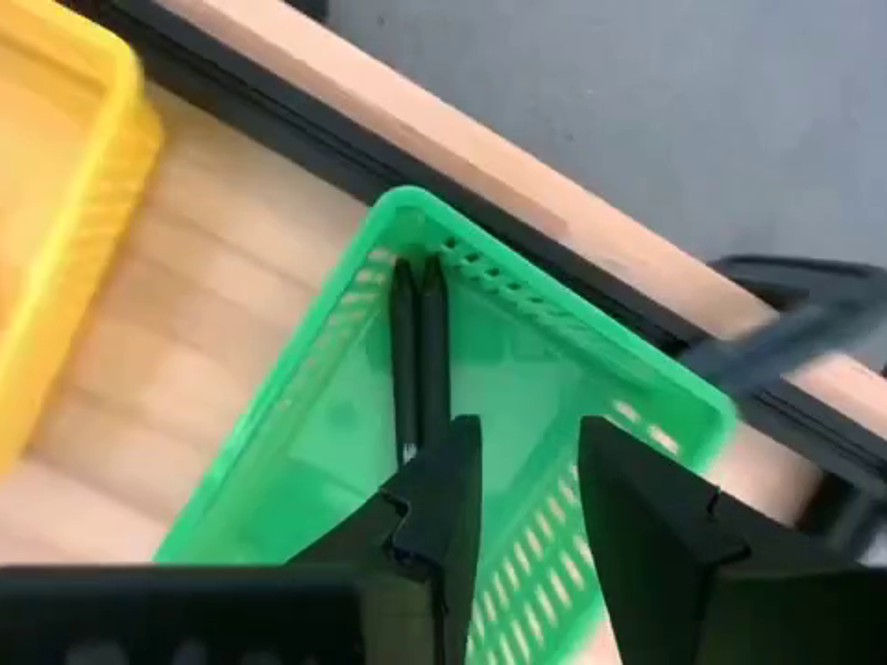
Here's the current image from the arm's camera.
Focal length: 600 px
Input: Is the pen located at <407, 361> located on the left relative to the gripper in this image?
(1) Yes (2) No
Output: (1)
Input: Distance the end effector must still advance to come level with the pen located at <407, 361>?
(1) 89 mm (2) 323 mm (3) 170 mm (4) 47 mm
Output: (1)
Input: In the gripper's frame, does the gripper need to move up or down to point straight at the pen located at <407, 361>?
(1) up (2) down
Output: (2)
